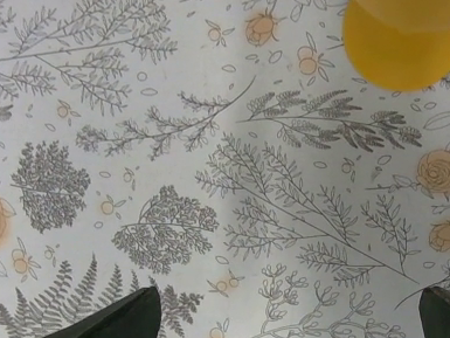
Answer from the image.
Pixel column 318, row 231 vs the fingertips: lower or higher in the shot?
higher
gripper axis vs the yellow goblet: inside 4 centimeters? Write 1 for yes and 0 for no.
0
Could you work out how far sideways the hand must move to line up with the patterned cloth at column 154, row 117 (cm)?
9.1 centimeters left
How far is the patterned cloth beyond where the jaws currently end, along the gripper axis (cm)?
17.2 centimeters
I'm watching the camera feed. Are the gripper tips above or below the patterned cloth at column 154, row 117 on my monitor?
below
